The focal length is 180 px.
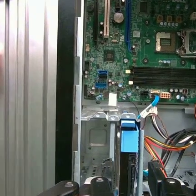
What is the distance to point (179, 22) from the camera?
335mm

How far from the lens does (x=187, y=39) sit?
0.335 metres

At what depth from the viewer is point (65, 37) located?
0.662 ft

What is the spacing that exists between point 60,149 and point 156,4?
12.59 inches

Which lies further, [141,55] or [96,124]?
[96,124]

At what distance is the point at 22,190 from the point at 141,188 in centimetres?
28.5

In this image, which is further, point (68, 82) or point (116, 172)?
point (116, 172)

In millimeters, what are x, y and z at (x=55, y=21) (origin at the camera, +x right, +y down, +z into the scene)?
(-85, -156, 379)

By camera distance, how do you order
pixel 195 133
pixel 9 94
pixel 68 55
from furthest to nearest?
pixel 9 94, pixel 195 133, pixel 68 55

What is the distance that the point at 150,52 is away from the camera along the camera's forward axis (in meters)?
0.347

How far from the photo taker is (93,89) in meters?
0.346

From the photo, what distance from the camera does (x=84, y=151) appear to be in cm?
37.3

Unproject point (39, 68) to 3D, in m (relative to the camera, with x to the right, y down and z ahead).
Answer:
(-0.119, -0.059, 0.383)

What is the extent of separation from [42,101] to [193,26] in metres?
0.338

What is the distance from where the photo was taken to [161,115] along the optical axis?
359 millimetres

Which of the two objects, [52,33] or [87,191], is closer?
[87,191]

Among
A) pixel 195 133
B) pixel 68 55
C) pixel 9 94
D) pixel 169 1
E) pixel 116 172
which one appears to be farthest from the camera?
pixel 9 94

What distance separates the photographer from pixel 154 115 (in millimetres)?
343

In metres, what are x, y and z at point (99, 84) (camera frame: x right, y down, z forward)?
(0.003, -0.026, 0.354)

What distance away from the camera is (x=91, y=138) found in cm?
37.5

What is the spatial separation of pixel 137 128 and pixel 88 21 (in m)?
0.240

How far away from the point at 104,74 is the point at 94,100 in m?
0.055

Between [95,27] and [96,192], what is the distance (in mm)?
318
